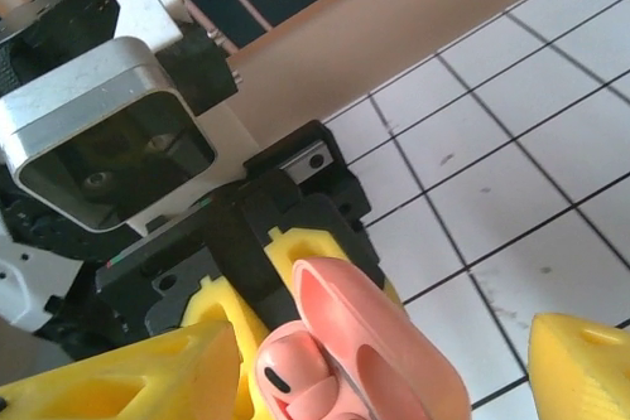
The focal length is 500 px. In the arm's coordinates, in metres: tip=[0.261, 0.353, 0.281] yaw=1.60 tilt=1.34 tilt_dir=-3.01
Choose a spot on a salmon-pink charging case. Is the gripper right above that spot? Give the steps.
Salmon-pink charging case: at (388, 396)
Where the gripper would land: (393, 357)
Error right in the picture ~ -0.006 m
Error up in the picture ~ -0.002 m
Picture right, in the arm's axes = (cos(yaw), sin(yaw)) = (cos(1.60), sin(1.60)) = (-0.029, 1.000)
Picture up, in the arm's axes = (-sin(yaw), cos(yaw)) = (-1.000, -0.029)
Move = error right * picture right + error up * picture up = -0.006 * (-0.029, 1.000) + (-0.002) * (-1.000, -0.029) = (0.002, -0.006) m
New position = tip + move = (0.261, 0.353) + (0.002, -0.006) = (0.263, 0.347) m
Length of the move = sqrt(0.002**2 + (-0.006)**2) = 0.006 m
Lined up (within 0.02 m)? 0.006 < 0.02, so yes
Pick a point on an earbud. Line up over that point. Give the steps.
Earbud: at (296, 368)
Where the gripper would land: (393, 357)
Error right in the picture ~ -0.028 m
Error up in the picture ~ 0.007 m (measured parallel to the ground, though from here the point appears below the landing spot)
Picture right, in the arm's axes = (cos(yaw), sin(yaw)) = (cos(1.60), sin(1.60)) = (-0.029, 1.000)
Picture up, in the arm's axes = (-sin(yaw), cos(yaw)) = (-1.000, -0.029)
Move = error right * picture right + error up * picture up = -0.028 * (-0.029, 1.000) + 0.007 * (-1.000, -0.029) = (-0.006, -0.028) m
New position = tip + move = (0.261, 0.353) + (-0.006, -0.028) = (0.255, 0.325) m
Length of the move = sqrt((-0.006)**2 + (-0.028)**2) = 0.029 m
Lined up to begin with (within 0.02 m)? 0.029 >= 0.02, so no
